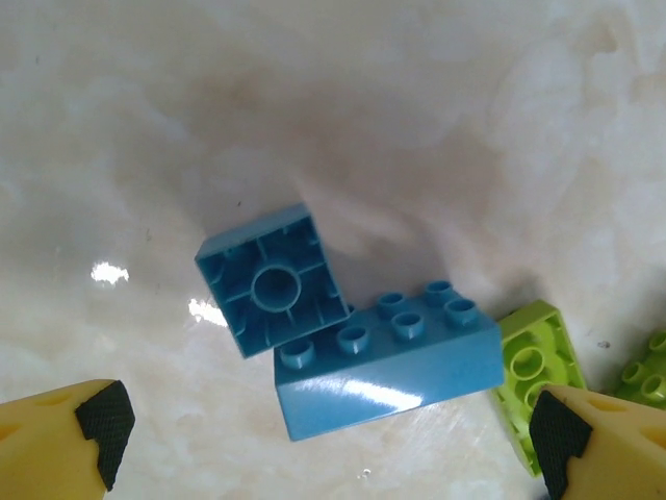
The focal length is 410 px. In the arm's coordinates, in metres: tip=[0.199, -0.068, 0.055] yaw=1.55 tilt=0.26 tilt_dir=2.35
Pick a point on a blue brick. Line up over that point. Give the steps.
Blue brick: pixel (403, 354)
Going straight down, the gripper lands at: (318, 367)
Error right in the image ≈ 0.023 m
Error up in the image ≈ 0.002 m
Image right, in the arm's axes = (cos(yaw), sin(yaw)) = (cos(1.55), sin(1.55)) = (0.021, 1.000)
Image up, in the arm's axes = (-sin(yaw), cos(yaw)) = (-1.000, 0.021)
Move = error right × image right + error up × image up = 0.023 × (0.021, 1.000) + 0.002 × (-1.000, 0.021) = (-0.002, 0.023) m
Target = tip + move = (0.199, -0.068) + (-0.002, 0.023) = (0.197, -0.045) m
Length of the move = √((-0.002)² + 0.023²) = 0.023 m
Lined up before the move (within 0.02 m)? 0.023 ≥ 0.02, so no
